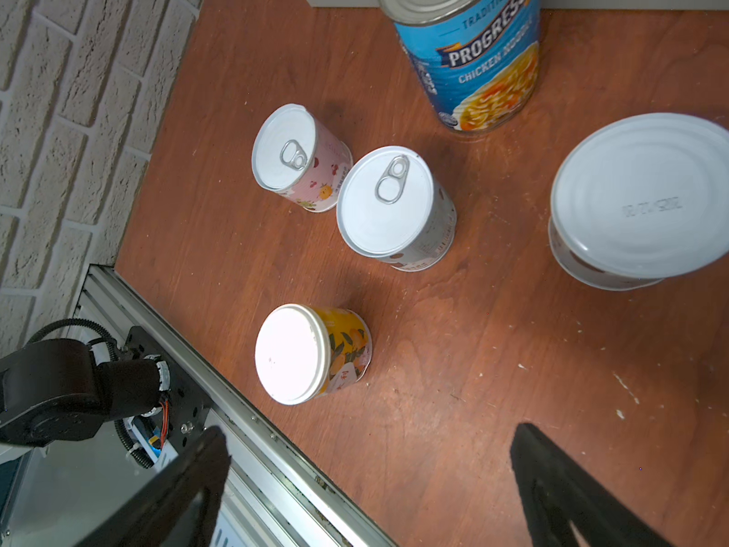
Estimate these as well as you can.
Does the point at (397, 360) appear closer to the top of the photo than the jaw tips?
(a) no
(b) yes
b
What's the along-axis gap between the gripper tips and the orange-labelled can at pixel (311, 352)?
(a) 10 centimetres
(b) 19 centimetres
a
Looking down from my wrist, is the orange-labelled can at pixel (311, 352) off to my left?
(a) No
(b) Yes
b
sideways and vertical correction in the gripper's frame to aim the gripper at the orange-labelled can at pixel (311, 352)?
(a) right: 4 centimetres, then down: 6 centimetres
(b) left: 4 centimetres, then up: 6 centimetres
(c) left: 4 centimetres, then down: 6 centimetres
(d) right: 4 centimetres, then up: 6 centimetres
c
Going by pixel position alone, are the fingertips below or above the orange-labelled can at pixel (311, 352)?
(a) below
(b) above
a
